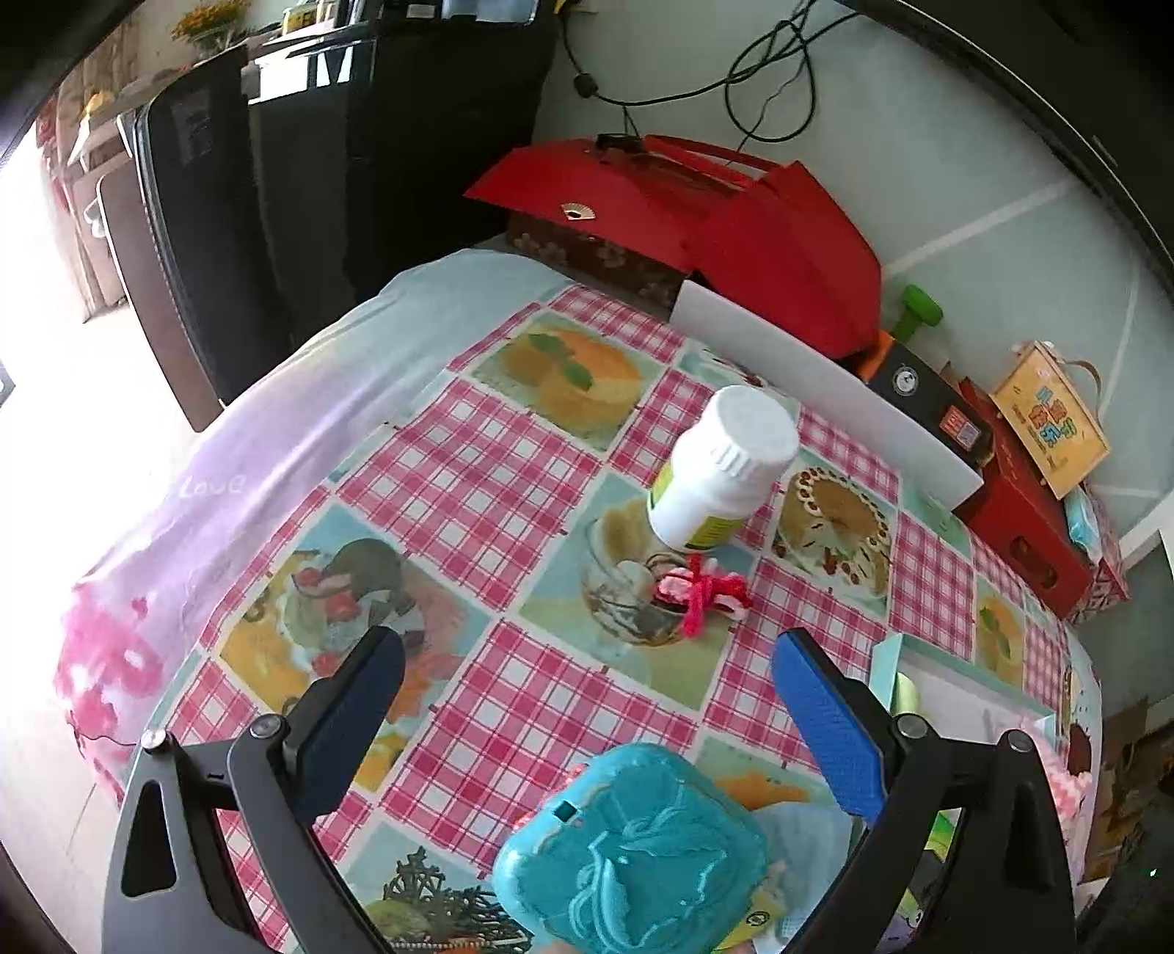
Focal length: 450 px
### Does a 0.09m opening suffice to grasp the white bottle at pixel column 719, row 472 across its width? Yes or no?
yes

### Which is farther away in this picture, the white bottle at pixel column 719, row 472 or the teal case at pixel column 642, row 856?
white bottle

